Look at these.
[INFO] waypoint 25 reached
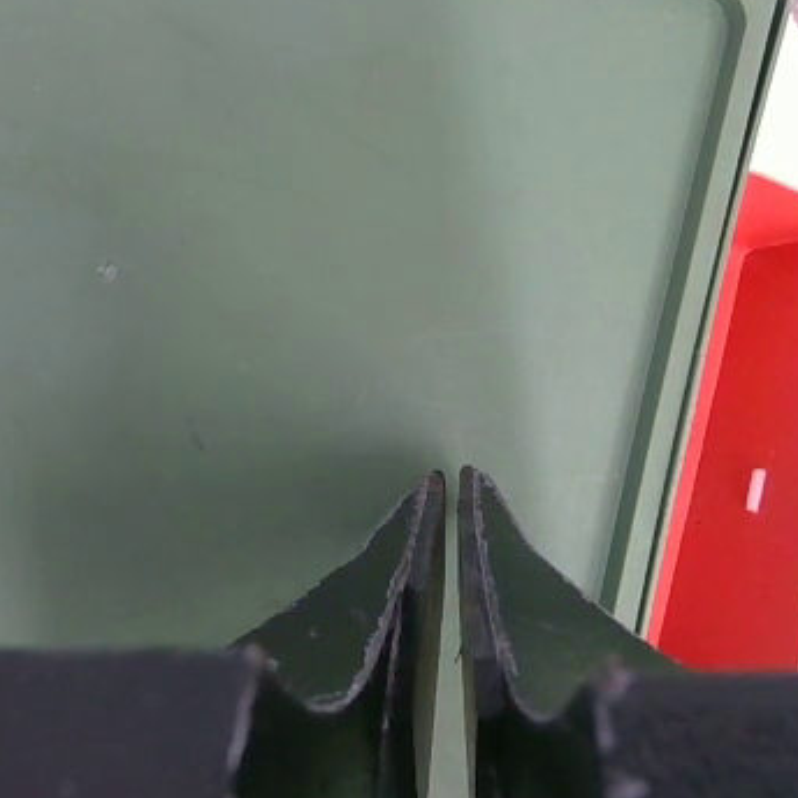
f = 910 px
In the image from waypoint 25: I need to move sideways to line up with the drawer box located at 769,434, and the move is 11cm to the right.
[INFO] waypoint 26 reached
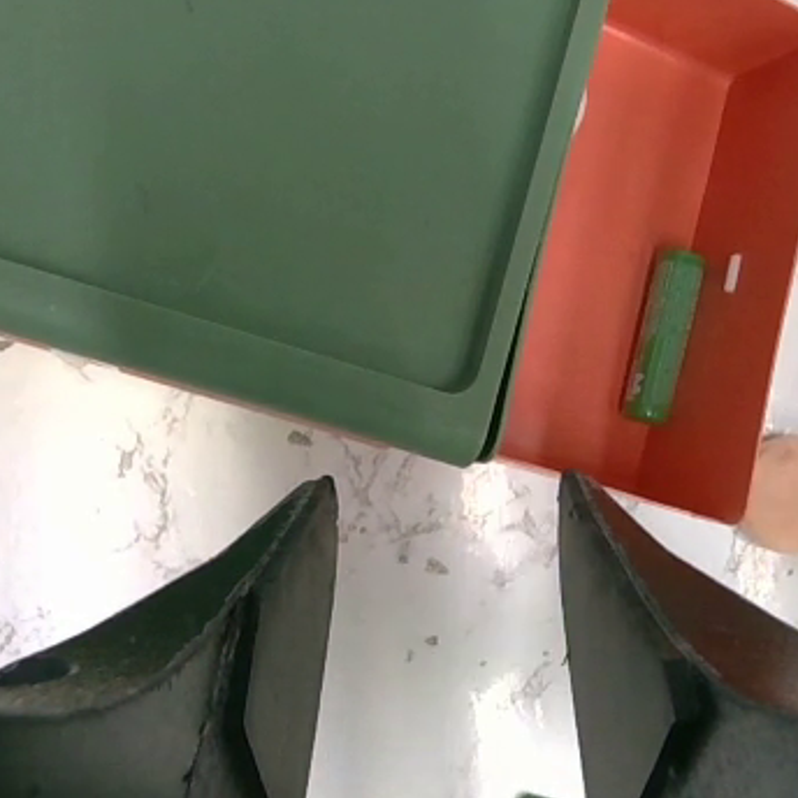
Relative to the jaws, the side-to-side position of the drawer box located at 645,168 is 8cm to the right.
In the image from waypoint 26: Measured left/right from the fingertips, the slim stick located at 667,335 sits 9cm to the right.
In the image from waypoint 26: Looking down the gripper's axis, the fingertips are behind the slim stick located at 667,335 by 16cm.
